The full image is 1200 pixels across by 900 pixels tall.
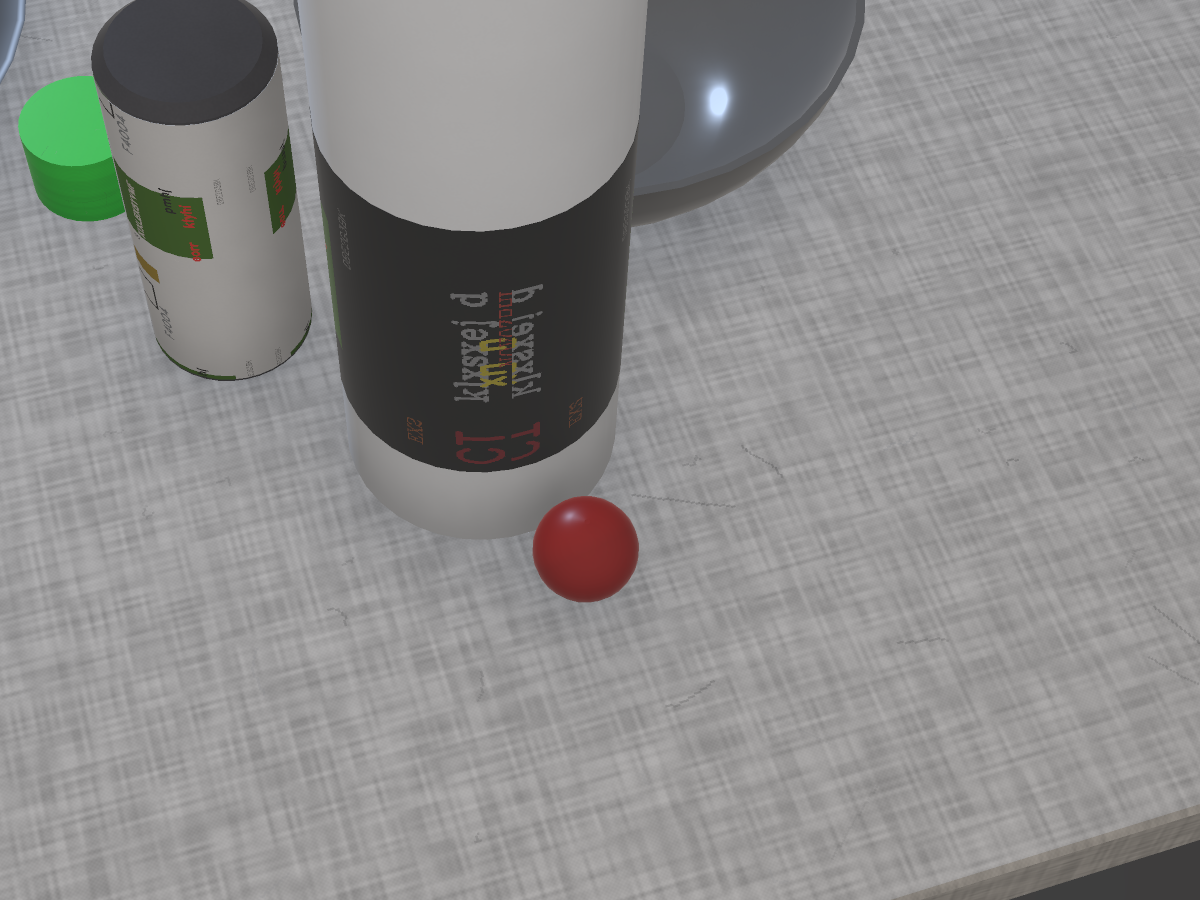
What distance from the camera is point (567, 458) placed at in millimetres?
655

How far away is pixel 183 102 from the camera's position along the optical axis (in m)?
0.595

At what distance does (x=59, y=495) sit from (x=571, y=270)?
0.205 m

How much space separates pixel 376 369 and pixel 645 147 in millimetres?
188

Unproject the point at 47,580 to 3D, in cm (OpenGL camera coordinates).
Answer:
(-17.2, -4.1, -66.3)

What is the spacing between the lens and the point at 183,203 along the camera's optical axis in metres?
0.625

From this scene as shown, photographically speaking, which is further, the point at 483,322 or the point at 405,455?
the point at 405,455

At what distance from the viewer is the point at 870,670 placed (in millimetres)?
656

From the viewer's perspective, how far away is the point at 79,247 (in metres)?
0.734

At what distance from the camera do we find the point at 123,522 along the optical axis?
0.675 meters

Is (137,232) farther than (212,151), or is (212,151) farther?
(137,232)

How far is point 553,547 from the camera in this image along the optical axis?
643 millimetres

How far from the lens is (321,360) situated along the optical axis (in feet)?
2.336

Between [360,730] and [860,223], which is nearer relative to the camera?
[360,730]

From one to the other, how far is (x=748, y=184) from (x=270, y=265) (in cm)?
18.7

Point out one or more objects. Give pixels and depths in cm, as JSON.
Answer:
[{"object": "can", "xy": [207, 181], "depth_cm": 61.8}, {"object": "cylinder", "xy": [70, 151], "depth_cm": 71.9}]

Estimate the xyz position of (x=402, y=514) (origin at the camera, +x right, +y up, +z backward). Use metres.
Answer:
(-0.063, -0.021, -0.677)

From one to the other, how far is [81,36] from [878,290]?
30.8cm
